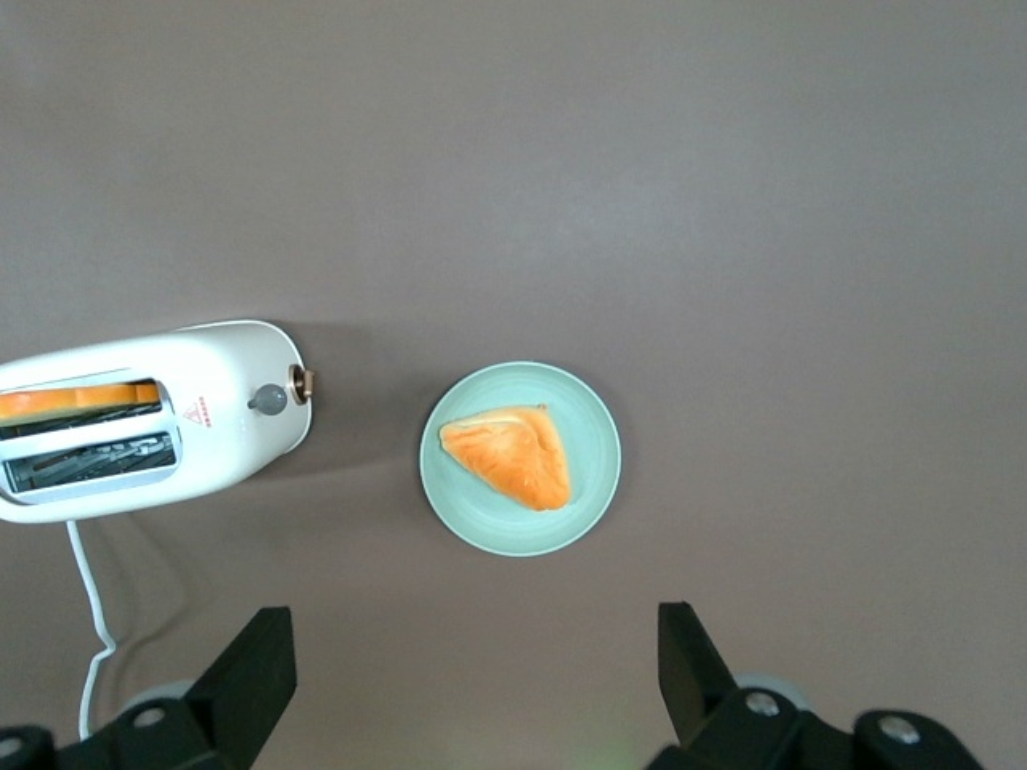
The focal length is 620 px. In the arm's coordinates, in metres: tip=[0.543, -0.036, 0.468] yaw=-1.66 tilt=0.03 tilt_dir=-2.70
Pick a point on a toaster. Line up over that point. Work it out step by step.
Toaster: pixel (148, 424)
Spot straight below the gripper: (506, 369)
Gap right in the picture ≈ -0.271 m
Gap up in the picture ≈ -0.017 m
Picture right, in the arm's axes = (cos(yaw), sin(yaw)) = (cos(-1.66), sin(-1.66)) = (-0.089, -0.996)
Picture up, in the arm's axes = (-sin(yaw), cos(yaw)) = (0.996, -0.089)
Move = gap right * picture right + gap up * picture up = -0.271 * (-0.089, -0.996) + (-0.017) * (0.996, -0.089) = (0.007, 0.271) m
New position = tip + move = (0.543, -0.036) + (0.007, 0.271) = (0.550, 0.235) m
Distance to move = sqrt(0.007^2 + 0.271^2) = 0.271 m
Lined up before moving (within 0.02 m)? 0.271 >= 0.02, so no
